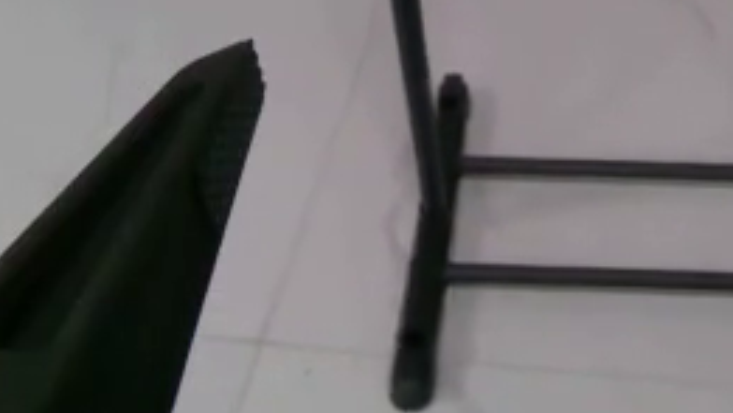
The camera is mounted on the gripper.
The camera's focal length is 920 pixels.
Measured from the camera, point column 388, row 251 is 96.1 cm away.
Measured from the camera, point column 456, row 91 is 105.4 cm away.
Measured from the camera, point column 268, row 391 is 88.4 cm away.
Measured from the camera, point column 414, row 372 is 82.8 cm away.
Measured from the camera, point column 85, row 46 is 121.8 cm away.
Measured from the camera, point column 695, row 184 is 96.0 cm away.
